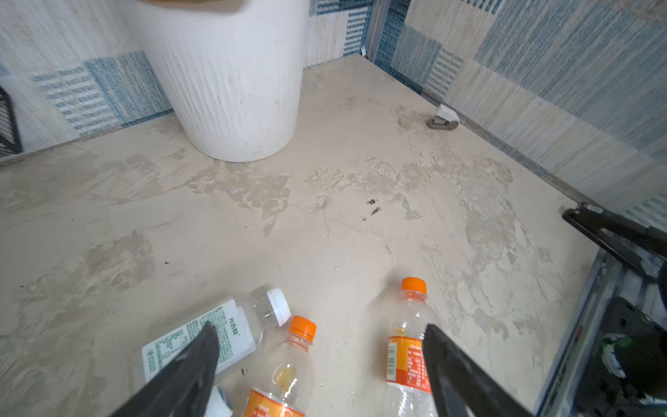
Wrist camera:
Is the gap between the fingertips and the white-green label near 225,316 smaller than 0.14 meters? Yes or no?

no

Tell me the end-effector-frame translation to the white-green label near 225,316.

left 0.100 meters; down 0.130 meters; forward 0.114 meters

